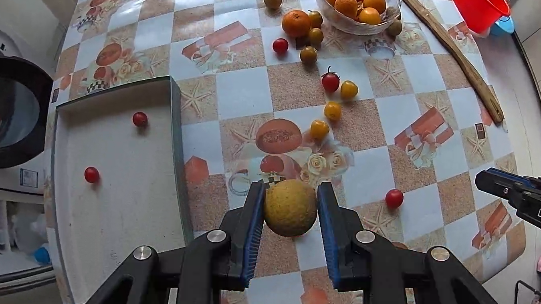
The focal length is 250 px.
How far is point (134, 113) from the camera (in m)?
0.276
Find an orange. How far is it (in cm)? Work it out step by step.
Pixel: (297, 23)
Edge pixels: (281, 23), (311, 23)
Span in the image = 311 - 281 = 30 px
True span ≈ 3.8 cm
Depth = focal length * true span / span in the image = 250 * 3.8 / 30 = 31.7 cm
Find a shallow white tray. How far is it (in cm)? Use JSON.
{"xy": [136, 205], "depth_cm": 24.4}
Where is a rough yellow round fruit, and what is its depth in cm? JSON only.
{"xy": [290, 200], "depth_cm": 10.2}
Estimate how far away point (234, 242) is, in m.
0.073
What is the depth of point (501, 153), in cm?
30.0
